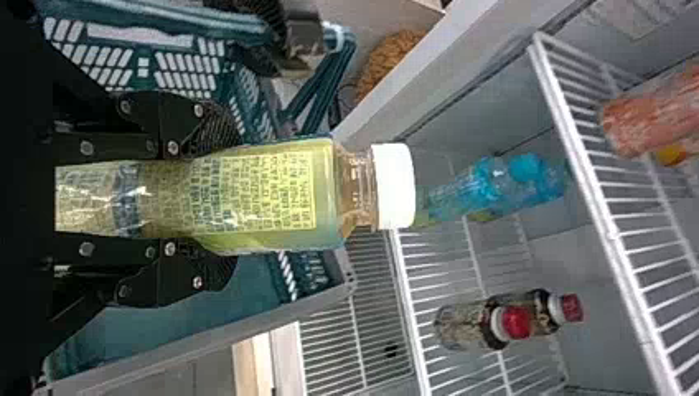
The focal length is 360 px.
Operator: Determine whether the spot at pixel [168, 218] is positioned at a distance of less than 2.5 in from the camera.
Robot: nope
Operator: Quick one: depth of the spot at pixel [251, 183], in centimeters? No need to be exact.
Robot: roughly 15 cm
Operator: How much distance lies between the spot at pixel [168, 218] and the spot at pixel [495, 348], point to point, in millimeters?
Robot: roughly 443 mm
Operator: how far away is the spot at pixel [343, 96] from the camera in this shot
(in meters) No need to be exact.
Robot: roughly 1.64 m
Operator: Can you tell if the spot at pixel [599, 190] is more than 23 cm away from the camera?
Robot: yep
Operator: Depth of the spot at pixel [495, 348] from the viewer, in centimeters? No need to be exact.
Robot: roughly 46 cm
